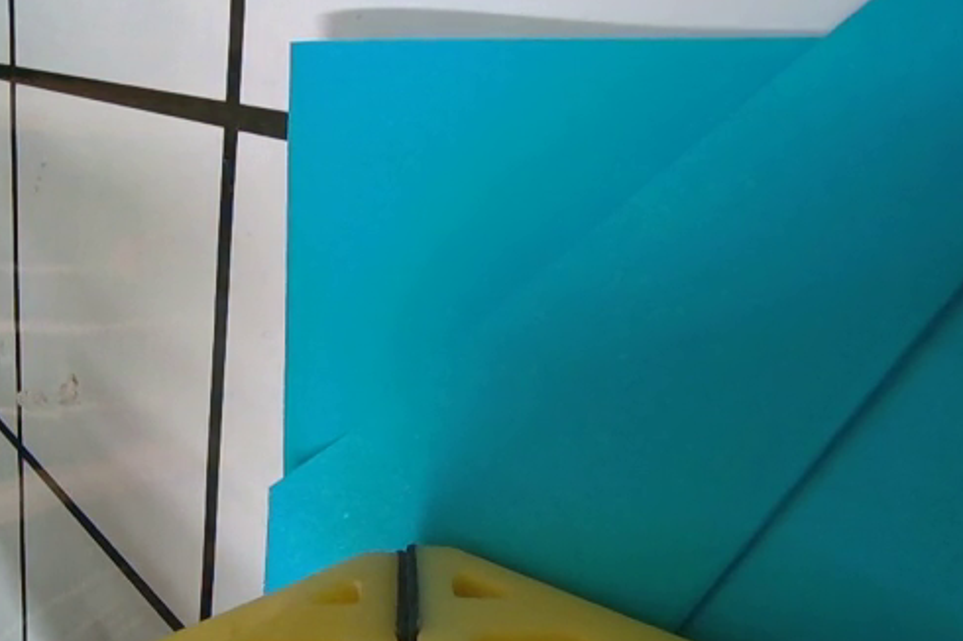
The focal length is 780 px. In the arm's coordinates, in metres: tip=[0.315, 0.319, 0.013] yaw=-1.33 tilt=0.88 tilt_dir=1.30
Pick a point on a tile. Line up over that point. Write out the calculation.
Tile: pixel (116, 183)
Going straight down, the gripper lands at: (441, 578)
Gap right in the picture: about -0.083 m
Gap up in the picture: about 0.054 m
Picture right, in the arm's axes = (cos(yaw), sin(yaw)) = (cos(-1.33), sin(-1.33)) = (0.238, -0.971)
Picture up, in the arm's axes = (-sin(yaw), cos(yaw)) = (0.971, 0.238)
Move = gap right * picture right + gap up * picture up = -0.083 * (0.238, -0.971) + 0.054 * (0.971, 0.238) = (0.033, 0.093) m
Goal = tip + move = (0.315, 0.319) + (0.033, 0.093) = (0.348, 0.412) m
Length of the move = sqrt(0.033^2 + 0.093^2) = 0.099 m
Lined up before moving (within 0.02 m)? 0.099 >= 0.02, so no
